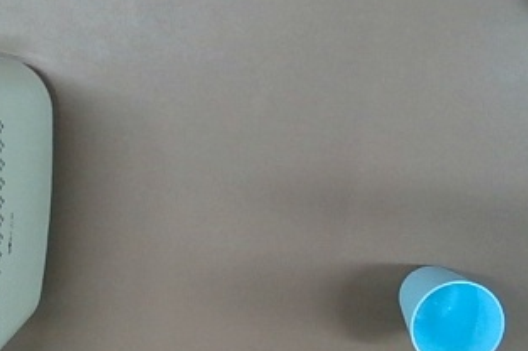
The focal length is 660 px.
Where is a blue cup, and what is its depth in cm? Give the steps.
Position in the image: (452, 314)
Edge pixels: (410, 330), (497, 298)
Apparent size = sqrt((497 - 410)**2 + (330 - 298)**2) = 93 px
True size ~ 7.6 cm
Distance from the camera = focal length * true size / apparent size = 660 * 7.6 / 93 = 53.9 cm
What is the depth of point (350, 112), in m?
0.589
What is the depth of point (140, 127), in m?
0.596
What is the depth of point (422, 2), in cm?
57.0
